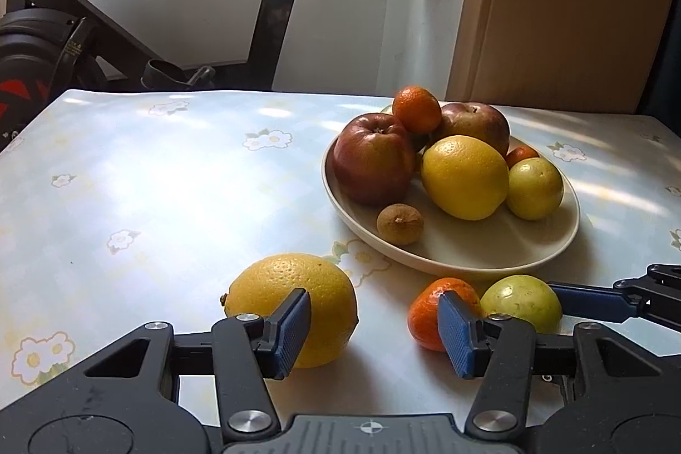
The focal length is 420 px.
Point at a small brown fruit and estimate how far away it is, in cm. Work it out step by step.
Position in the image: (400, 223)
Opposite edges: (376, 224), (423, 224)
Apparent size = 423 - 376 = 47 px
True size ≈ 2.9 cm
Depth = focal length * true size / apparent size = 420 * 2.9 / 47 = 25.9 cm
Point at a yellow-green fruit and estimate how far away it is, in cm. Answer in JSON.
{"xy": [523, 296], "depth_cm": 20.0}
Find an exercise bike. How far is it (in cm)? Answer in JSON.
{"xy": [50, 38], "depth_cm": 60.7}
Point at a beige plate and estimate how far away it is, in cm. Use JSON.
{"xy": [498, 246], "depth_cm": 27.9}
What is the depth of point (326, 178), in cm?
27.9
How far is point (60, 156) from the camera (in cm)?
31.5
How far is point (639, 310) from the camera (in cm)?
18.0
